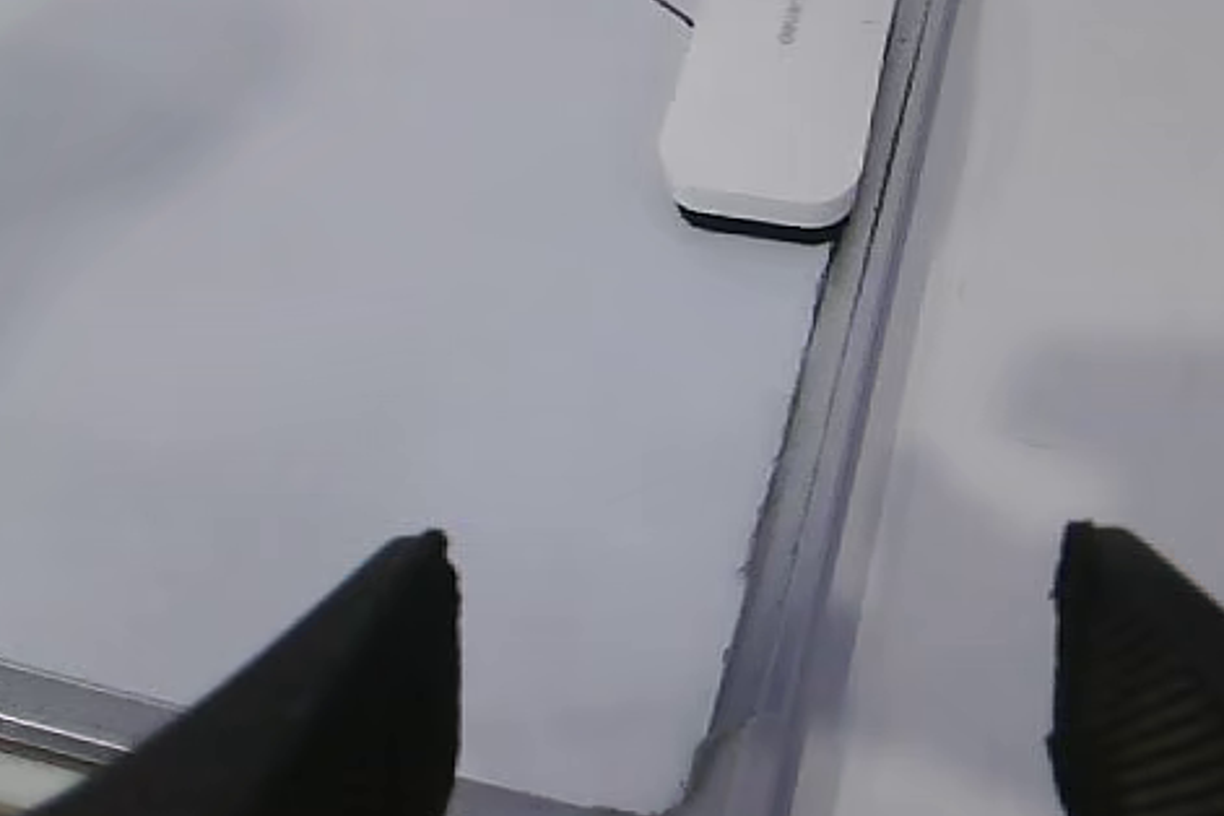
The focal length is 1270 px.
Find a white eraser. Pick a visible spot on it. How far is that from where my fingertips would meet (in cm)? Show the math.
Where the fingertips would meet: pixel (752, 612), depth ≈ 12.1 cm
White eraser: pixel (773, 107), depth ≈ 38.9 cm
Ahead = object depth - fingertip depth = 38.9 - 12.1 = 26.8 cm
Right of the fingertips ≈ 0.4 cm
Down from the fingertips ≈ -9.8 cm
Distance = sqrt(ahead^2 + right^2 + down^2) = sqrt(26.8^2 + 0.4^2 + (-9.8)^2) = 28.5 cm
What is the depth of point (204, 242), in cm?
39.1
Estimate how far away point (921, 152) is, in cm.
42.9
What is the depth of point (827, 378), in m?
0.36
